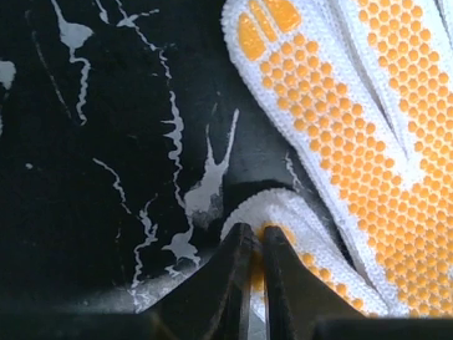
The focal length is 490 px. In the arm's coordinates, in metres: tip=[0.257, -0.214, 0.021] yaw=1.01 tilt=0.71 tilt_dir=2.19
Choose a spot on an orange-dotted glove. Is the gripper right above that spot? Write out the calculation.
Orange-dotted glove: pixel (436, 90)
Spot straight below the gripper: (246, 224)
Gap right in the picture ≈ 0.055 m
Gap up in the picture ≈ 0.044 m
Picture right, in the arm's axes = (cos(yaw), sin(yaw)) = (cos(1.01), sin(1.01)) = (0.532, 0.847)
Picture up, in the arm's axes = (-sin(yaw), cos(yaw)) = (-0.847, 0.532)
Move = gap right · picture right + gap up · picture up = 0.055 · (0.532, 0.847) + 0.044 · (-0.847, 0.532) = (-0.008, 0.070) m
Target = tip + move = (0.257, -0.214) + (-0.008, 0.070) = (0.249, -0.144) m
Length of the move = √((-0.008)² + 0.070²) = 0.070 m
Lined up (within 0.02 m)? 0.070 ≥ 0.02, so no
